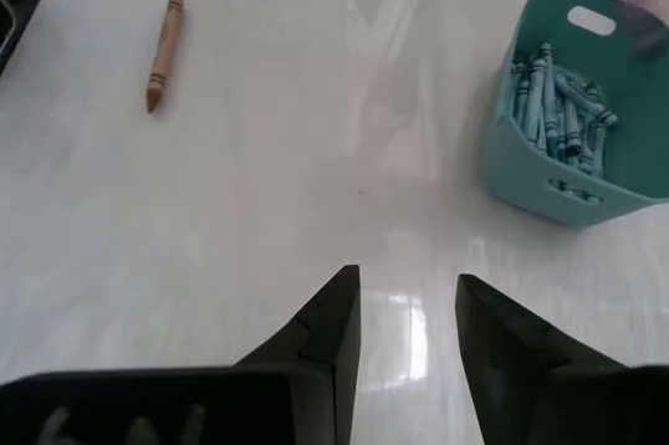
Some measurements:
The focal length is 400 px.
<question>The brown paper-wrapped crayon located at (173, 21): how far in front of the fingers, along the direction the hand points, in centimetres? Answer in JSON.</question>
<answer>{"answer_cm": 18.7}</answer>
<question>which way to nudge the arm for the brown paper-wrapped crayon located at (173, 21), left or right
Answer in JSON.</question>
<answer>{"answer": "left"}</answer>
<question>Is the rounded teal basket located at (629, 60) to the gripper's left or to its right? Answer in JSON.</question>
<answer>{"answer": "right"}</answer>
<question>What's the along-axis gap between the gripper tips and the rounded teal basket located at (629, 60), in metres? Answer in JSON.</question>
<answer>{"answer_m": 0.209}</answer>
